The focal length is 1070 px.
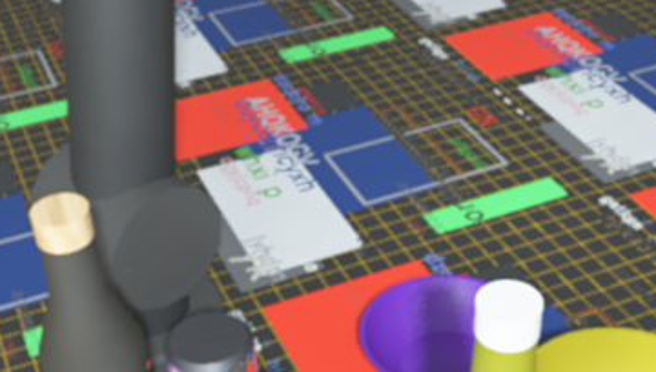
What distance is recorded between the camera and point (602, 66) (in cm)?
115.0

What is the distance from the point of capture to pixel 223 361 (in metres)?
0.603

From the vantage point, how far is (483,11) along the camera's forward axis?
1271mm

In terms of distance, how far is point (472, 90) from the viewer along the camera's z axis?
111.9 centimetres

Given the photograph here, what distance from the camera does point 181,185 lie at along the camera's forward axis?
71.5 centimetres

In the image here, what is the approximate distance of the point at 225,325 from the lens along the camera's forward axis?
628 mm
